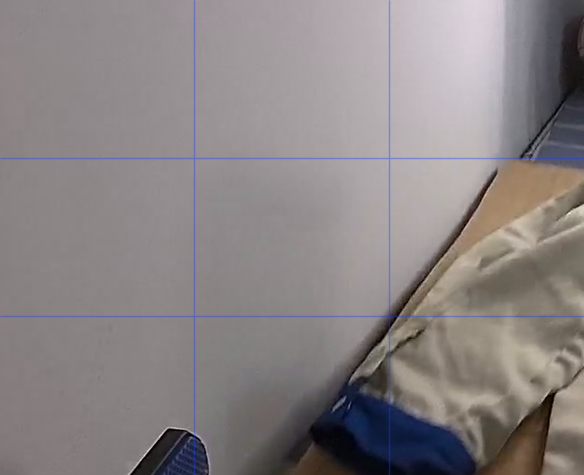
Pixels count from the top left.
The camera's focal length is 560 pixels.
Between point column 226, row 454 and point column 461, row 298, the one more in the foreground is point column 226, row 454.
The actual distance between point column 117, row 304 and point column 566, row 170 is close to 74.3 centimeters.
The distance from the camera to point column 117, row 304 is 26.3 centimeters.
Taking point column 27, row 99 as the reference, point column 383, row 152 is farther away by 28.3 centimeters.
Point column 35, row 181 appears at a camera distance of 21.4 centimeters.
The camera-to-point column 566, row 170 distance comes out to 78.3 centimeters.
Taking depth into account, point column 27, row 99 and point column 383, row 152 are 34.3 centimeters apart.
